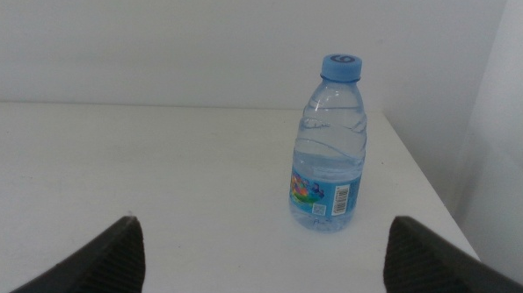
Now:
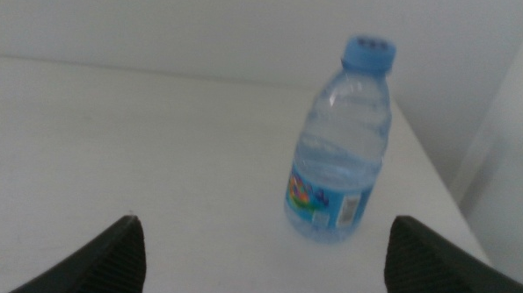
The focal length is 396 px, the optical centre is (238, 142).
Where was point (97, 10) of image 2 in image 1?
[116, 59]
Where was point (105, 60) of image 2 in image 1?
[124, 101]
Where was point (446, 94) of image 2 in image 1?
[430, 107]
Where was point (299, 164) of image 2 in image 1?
[297, 163]
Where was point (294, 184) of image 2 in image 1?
[295, 182]
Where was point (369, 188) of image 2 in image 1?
[357, 179]
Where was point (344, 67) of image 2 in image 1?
[323, 81]
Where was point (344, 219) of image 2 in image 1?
[338, 208]
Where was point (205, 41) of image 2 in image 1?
[210, 77]
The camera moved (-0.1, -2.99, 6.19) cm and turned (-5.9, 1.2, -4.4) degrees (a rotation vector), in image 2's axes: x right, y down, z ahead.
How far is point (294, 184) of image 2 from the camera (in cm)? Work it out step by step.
In image 1: (295, 182)
Lens distortion: small
With the camera's turn undone = (295, 182) rotated by (5.9, -1.2, 4.4) degrees = (285, 145)
Shift in y = 145 - 184 = -39 px
Pixels from centre = 145 - 142 = 3 px
Depth = (focal length × move down - pixels from centre × move ahead) / shift = (396 × (-2.99) - 3 × 6.19) / (-39) = (-1184.04 - 18.57) / (-39) = -1202.61 / (-39) = 30.8 cm
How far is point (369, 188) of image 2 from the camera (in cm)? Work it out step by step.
In image 1: (357, 179)
Lens distortion: small
With the camera's turn undone = (357, 179) rotated by (5.9, -1.2, 4.4) degrees = (346, 147)
Shift in y = 147 - 188 = -41 px
Pixels from centre = 147 - 142 = 5 px
Depth = (focal length × move down - pixels from centre × move ahead) / shift = (396 × (-2.99) - 5 × 6.19) / (-41) = (-1184.04 - 30.95) / (-41) = -1214.99 / (-41) = 29.6 cm
